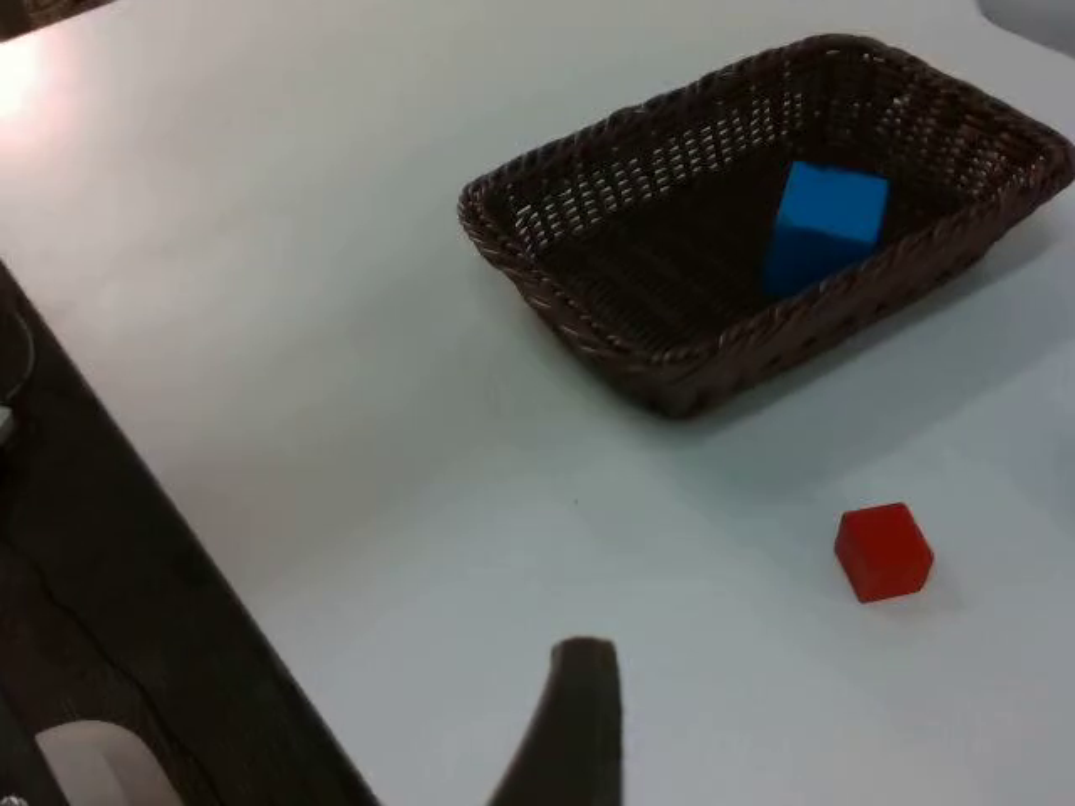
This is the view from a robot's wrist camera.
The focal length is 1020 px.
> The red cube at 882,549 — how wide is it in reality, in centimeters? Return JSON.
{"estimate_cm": 3.8}
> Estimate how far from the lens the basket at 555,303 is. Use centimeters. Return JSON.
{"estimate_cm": 49.4}
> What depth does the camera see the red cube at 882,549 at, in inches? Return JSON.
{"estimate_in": 17.0}
